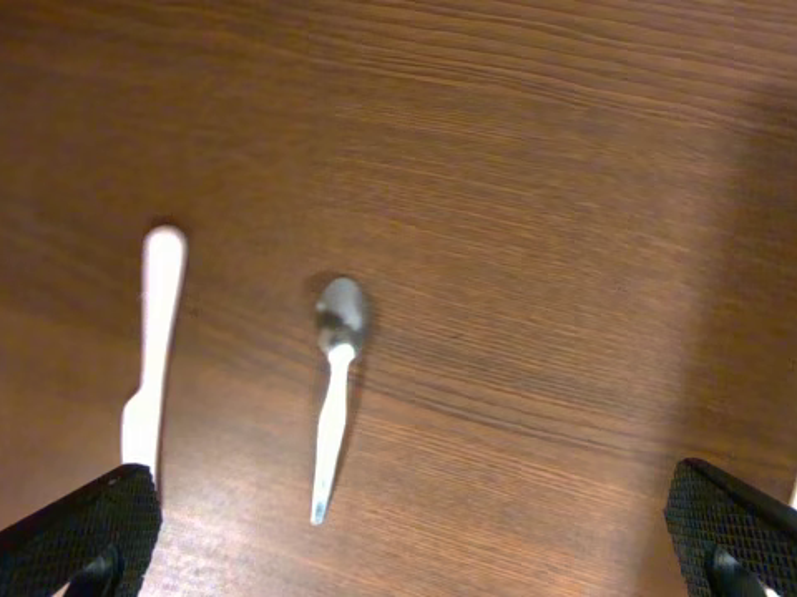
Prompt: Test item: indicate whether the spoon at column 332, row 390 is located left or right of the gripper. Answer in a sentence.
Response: The spoon at column 332, row 390 is positioned to the gripper's left.

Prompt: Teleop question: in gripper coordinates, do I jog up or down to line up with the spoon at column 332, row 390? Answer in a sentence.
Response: To aim directly at the spoon at column 332, row 390, the end effector must shift, in its own frame, down.

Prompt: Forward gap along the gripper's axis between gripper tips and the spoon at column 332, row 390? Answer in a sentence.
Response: The forward offset of the spoon at column 332, row 390 from the gripper's fingertips along the approach axis is 16.9 centimetres.

